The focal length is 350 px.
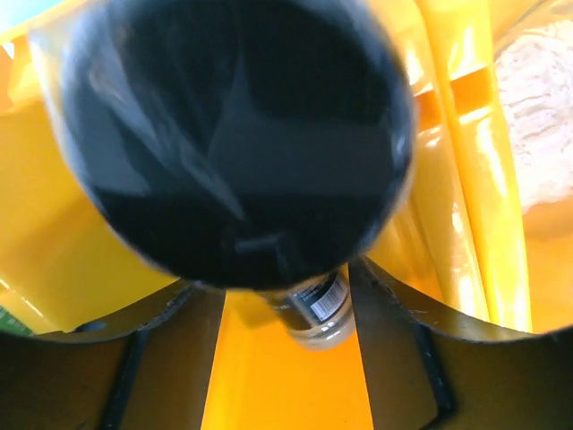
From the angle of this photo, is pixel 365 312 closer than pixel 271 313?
Yes

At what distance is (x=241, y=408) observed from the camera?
0.161 metres

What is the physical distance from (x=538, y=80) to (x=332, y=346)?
134mm

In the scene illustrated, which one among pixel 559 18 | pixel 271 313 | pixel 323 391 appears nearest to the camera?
pixel 559 18

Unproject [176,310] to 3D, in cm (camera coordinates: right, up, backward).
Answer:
(-2.8, -2.3, -8.7)

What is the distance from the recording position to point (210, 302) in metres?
0.123

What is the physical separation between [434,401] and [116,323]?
0.066 m

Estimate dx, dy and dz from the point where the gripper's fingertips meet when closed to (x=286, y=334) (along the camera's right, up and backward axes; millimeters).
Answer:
(0, -45, -40)

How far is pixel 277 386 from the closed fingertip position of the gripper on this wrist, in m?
0.066

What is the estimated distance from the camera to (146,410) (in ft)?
0.239

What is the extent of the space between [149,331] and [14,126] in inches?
3.00

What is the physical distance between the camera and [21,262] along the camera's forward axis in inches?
3.51

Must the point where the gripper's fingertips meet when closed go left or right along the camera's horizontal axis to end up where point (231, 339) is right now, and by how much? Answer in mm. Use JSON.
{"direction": "left", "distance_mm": 28}

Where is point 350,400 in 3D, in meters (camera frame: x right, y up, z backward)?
(0.026, -0.078, -0.149)

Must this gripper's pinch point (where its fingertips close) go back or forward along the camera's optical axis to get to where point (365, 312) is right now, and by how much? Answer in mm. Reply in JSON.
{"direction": "back", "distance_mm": 34}

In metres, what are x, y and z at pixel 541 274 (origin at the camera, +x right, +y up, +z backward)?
(0.116, -0.026, -0.160)

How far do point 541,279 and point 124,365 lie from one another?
177 millimetres

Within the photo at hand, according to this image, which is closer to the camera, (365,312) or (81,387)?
(81,387)

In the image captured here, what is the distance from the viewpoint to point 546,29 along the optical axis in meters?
0.115

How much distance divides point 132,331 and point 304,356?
0.124 meters

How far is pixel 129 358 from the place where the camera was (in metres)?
0.062

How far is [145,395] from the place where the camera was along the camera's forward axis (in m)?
0.070

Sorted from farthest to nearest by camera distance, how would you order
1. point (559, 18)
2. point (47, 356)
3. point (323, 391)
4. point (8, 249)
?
point (323, 391) → point (559, 18) → point (8, 249) → point (47, 356)

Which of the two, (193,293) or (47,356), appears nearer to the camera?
(47,356)

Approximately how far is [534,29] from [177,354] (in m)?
0.150

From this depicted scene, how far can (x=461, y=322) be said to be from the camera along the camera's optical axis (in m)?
0.073

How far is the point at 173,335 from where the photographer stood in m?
0.084
